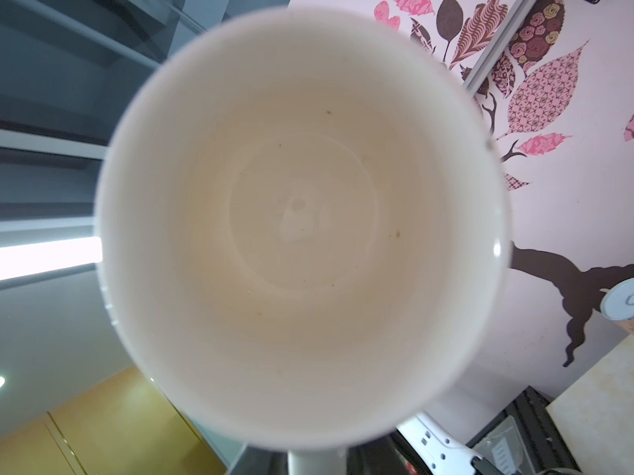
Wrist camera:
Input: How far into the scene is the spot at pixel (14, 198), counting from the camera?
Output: Around 171.5 centimeters
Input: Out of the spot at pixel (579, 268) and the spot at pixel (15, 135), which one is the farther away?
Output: The spot at pixel (15, 135)
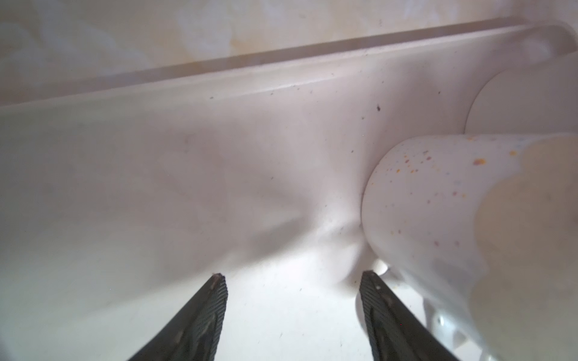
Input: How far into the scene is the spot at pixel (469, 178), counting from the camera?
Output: Around 7.7 centimeters
